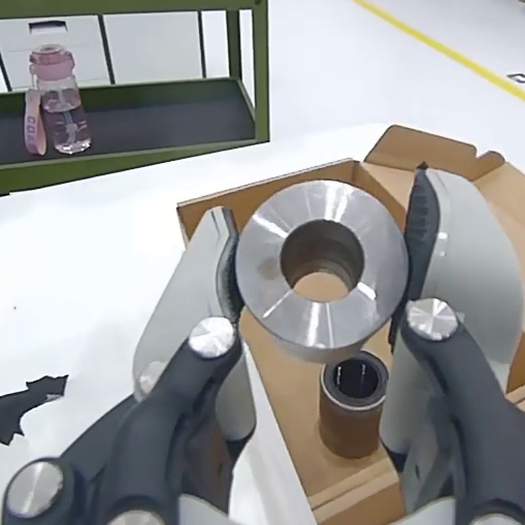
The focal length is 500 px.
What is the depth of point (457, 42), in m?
3.008
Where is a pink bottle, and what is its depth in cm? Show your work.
Position in the image: (55, 116)
Opposite edges: (26, 99), (80, 99)
Size in pixels = 80 - 26 = 54 px
True size ≈ 10.4 cm
Distance = focal length * true size / size in pixels = 500 * 10.4 / 54 = 96.3 cm
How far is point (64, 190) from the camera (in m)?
0.629
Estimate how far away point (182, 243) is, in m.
0.560
